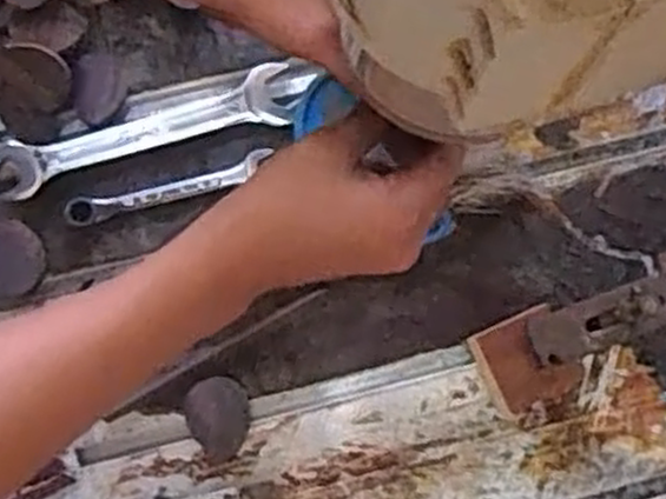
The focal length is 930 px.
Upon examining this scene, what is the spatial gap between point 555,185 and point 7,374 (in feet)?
1.107

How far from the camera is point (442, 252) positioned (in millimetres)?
565

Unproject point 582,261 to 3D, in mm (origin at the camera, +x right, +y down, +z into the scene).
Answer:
(153, 7, 570)

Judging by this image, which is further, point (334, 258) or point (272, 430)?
point (272, 430)

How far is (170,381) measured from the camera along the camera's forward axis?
21.82 inches

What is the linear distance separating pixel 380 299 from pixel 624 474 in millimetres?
174

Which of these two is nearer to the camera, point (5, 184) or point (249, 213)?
point (249, 213)

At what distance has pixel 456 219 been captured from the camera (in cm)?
56.3

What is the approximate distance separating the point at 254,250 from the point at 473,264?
0.177m

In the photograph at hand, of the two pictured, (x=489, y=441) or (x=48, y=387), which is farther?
(x=489, y=441)

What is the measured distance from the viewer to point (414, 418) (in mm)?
556

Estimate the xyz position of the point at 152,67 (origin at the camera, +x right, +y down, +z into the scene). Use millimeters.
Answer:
(-115, -116, 590)

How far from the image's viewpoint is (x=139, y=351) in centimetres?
42.4

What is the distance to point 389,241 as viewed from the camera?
0.438 meters

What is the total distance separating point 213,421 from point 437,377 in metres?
0.134

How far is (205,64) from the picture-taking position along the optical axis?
590 mm

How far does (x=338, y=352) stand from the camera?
561 millimetres

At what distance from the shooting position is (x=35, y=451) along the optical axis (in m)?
0.401

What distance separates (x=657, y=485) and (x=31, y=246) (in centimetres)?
39.6

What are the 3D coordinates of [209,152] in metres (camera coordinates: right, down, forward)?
(-0.076, -0.060, 0.574)

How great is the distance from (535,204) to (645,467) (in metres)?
0.167
